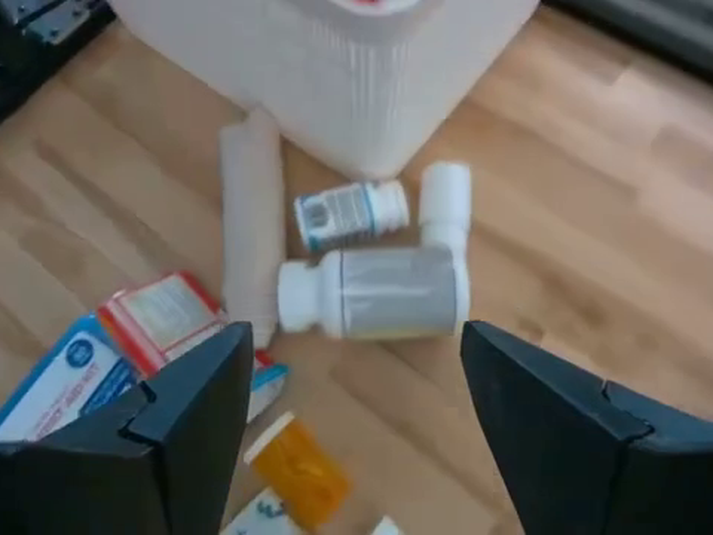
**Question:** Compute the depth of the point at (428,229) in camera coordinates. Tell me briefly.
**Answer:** The estimated depth of the point at (428,229) from the camera is 373 millimeters.

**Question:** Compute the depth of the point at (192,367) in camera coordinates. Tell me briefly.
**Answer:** The estimated depth of the point at (192,367) from the camera is 78 millimeters.

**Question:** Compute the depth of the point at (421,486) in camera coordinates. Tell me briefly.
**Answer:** The estimated depth of the point at (421,486) from the camera is 346 millimeters.

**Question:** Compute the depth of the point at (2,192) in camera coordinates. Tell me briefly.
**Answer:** The estimated depth of the point at (2,192) from the camera is 432 millimeters.

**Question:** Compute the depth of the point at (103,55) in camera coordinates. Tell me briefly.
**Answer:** The estimated depth of the point at (103,55) from the camera is 478 millimeters.

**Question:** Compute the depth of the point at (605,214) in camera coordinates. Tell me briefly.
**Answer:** The estimated depth of the point at (605,214) from the camera is 408 millimeters.

